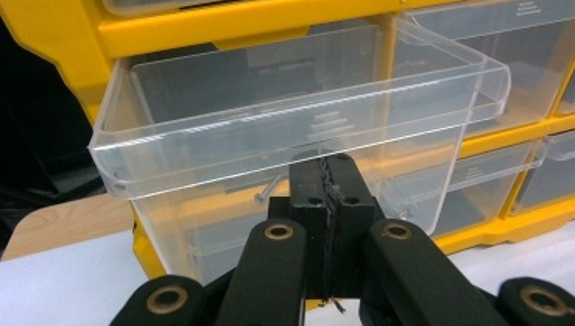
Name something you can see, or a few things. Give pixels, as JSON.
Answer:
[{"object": "small metal pin", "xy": [267, 191]}]

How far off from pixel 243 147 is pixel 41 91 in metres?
1.27

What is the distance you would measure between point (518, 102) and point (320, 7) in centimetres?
14.6

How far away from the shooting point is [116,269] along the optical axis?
297mm

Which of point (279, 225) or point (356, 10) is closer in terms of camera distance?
point (279, 225)

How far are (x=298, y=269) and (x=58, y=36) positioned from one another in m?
0.11

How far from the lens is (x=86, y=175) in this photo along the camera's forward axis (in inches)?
50.83

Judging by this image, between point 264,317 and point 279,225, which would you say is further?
point 279,225

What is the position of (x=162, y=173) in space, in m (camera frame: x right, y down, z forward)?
(-0.030, 0.003, 0.080)

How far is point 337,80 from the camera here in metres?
0.18

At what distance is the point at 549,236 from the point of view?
289mm

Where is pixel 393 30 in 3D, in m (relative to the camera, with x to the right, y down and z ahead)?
(0.048, -0.060, 0.152)

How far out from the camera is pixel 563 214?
280 millimetres

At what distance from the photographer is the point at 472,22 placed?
153 mm

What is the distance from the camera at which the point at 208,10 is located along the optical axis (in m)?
0.13

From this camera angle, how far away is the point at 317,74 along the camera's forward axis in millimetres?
175

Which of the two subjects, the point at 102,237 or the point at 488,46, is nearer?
the point at 488,46

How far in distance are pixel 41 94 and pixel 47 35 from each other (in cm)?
120.3
